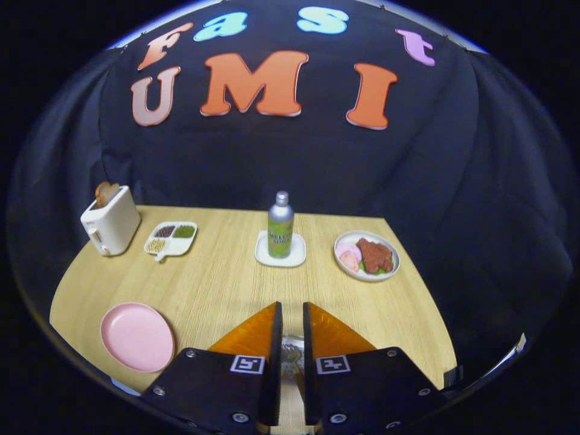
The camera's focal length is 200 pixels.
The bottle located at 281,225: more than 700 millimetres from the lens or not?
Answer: no
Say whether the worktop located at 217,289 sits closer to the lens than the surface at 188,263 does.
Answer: yes
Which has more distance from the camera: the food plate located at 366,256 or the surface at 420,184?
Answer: the surface at 420,184
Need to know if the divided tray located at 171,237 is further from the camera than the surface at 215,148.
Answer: no
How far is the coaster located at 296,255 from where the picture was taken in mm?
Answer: 533 millimetres
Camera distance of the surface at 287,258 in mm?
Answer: 518 millimetres
